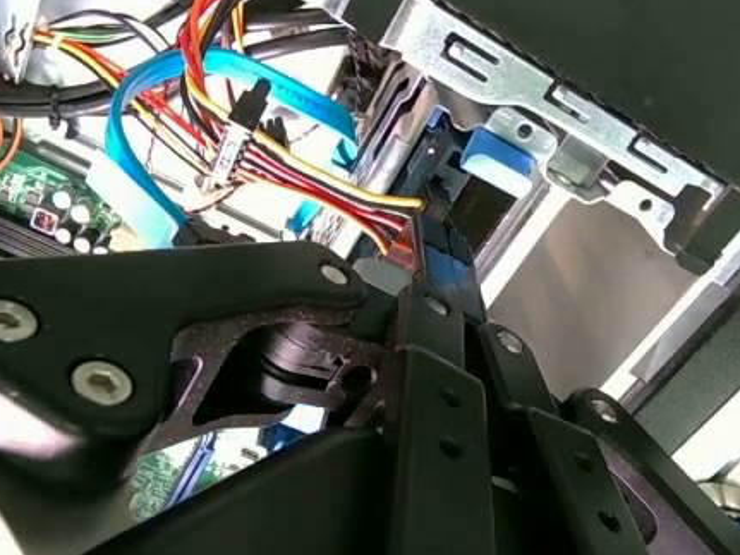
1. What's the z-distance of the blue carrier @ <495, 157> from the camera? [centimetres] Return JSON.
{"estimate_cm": 15.8}
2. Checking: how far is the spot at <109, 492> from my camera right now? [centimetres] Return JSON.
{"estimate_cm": 7.2}
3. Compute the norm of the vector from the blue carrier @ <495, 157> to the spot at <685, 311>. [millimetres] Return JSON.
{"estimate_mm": 63}
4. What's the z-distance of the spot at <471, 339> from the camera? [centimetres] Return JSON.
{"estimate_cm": 13.1}
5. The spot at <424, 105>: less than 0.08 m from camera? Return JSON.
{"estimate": false}
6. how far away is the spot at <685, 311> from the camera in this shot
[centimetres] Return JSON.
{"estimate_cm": 16.8}
